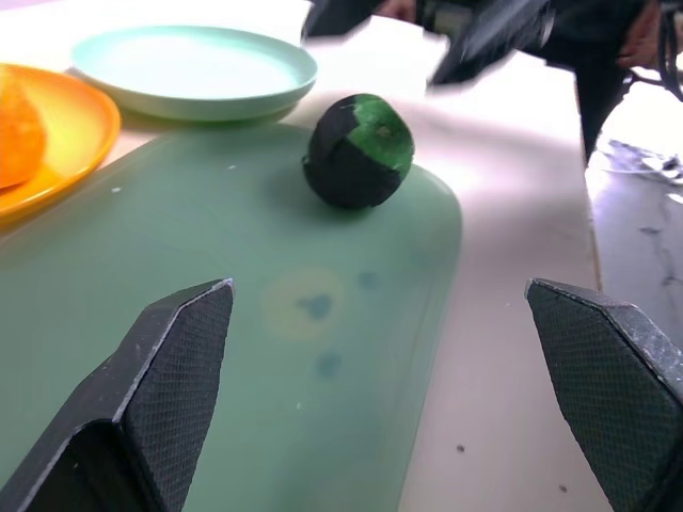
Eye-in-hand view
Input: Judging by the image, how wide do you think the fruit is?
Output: approximately 6.1 cm
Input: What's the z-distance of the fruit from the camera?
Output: approximately 21.4 cm
